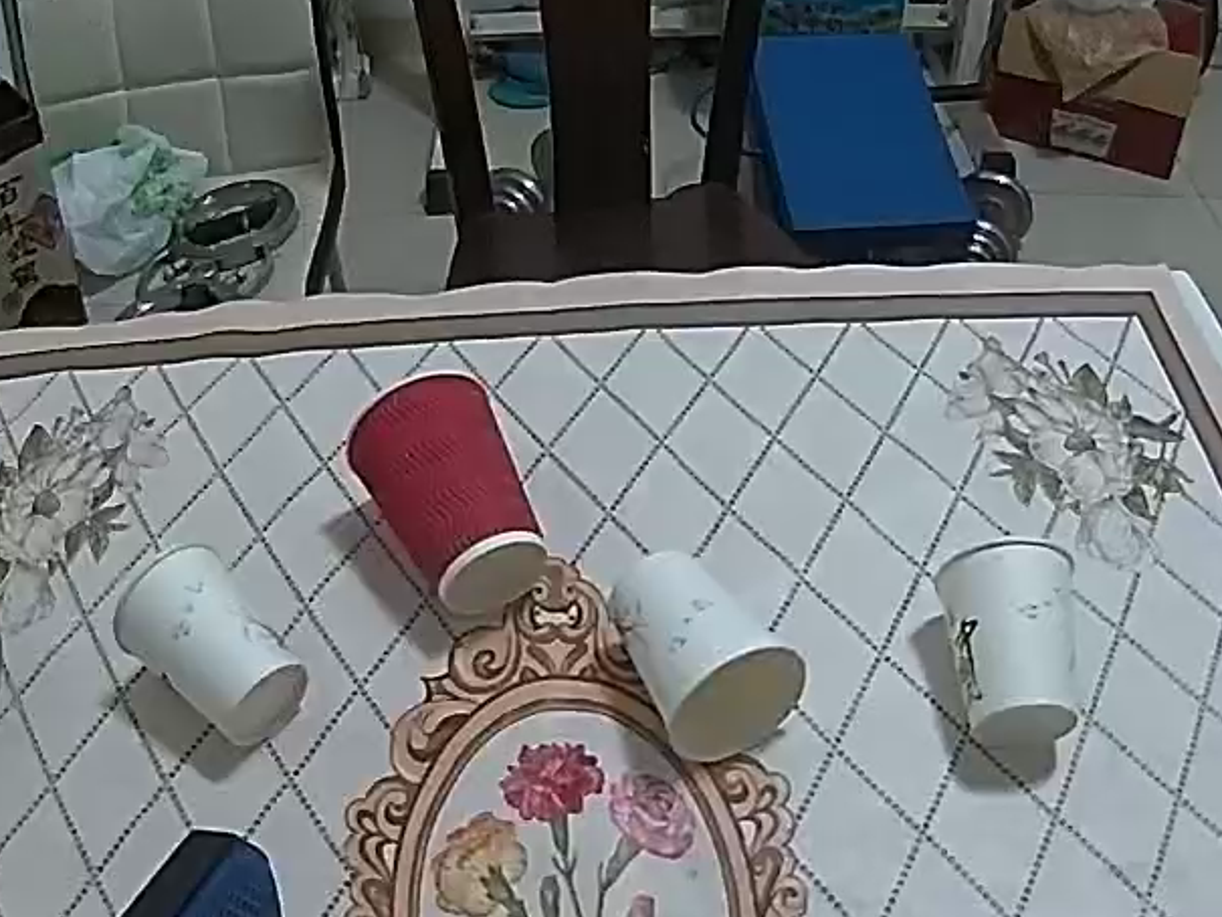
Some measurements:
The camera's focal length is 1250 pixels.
[INFO] the white paper cup @ <726, 685> est. width (centimeters): 6
[INFO] the red paper cup @ <433, 457> long side (centimeters): 13
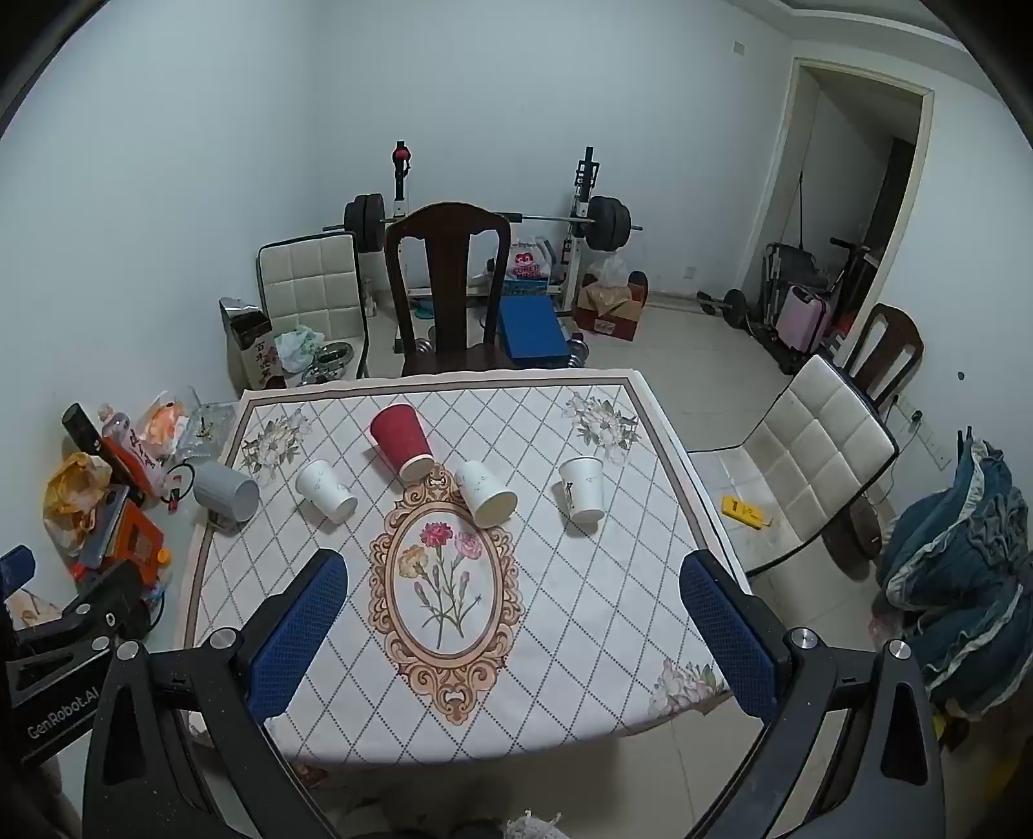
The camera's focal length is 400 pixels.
[INFO] the red cup @ <396, 429> est. width (centimeters): 8
[INFO] the red cup @ <396, 429> long side (centimeters): 13
